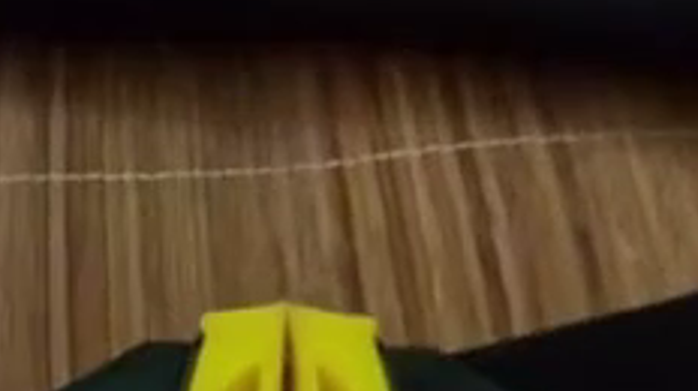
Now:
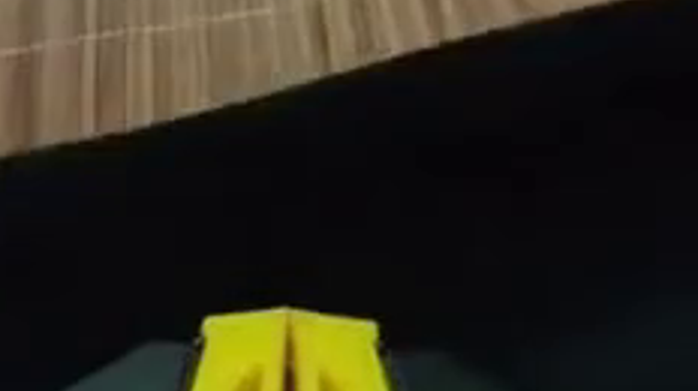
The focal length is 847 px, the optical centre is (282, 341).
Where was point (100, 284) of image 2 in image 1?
out of view
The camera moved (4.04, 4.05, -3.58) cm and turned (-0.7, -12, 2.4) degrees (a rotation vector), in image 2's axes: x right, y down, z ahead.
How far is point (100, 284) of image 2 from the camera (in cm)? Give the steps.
In image 1: out of view, so can't triangulate
Estimated depth ≈ 18.7 cm
